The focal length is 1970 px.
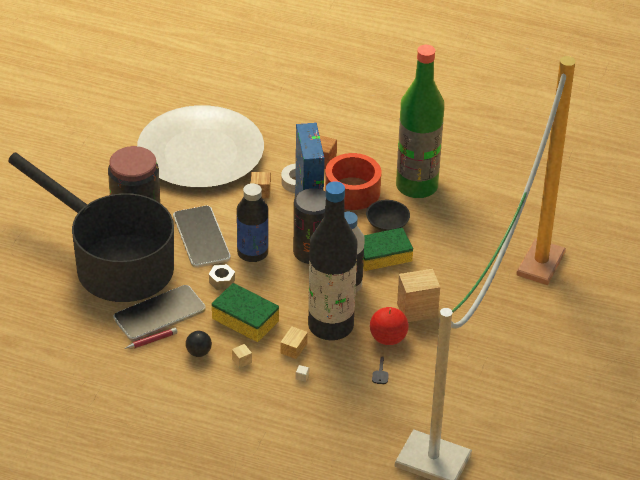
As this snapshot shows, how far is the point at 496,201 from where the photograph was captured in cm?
350.1

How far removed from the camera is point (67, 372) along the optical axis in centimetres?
317.7

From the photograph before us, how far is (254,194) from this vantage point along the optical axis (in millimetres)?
3288

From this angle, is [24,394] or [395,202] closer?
[24,394]

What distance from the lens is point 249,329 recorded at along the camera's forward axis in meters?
3.225

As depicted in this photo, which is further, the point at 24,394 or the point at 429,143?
the point at 429,143

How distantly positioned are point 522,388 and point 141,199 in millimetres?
724

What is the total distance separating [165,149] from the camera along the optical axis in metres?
3.581

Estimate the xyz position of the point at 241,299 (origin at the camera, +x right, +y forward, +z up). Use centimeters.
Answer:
(-13.0, 325.5, -9.8)

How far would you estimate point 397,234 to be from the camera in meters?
3.386

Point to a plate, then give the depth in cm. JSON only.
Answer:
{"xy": [203, 145], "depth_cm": 359.2}

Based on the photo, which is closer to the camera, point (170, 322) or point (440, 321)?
point (440, 321)

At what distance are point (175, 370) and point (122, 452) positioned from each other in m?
0.190

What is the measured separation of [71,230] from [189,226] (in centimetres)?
20.5

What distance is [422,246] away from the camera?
3411 millimetres

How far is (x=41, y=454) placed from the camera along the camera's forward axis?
3.049 meters

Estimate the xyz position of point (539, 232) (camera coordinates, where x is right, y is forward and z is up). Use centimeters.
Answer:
(37.0, 332.3, 1.3)

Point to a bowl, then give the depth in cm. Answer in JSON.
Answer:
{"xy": [387, 215], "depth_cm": 346.2}

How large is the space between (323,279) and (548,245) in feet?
1.406
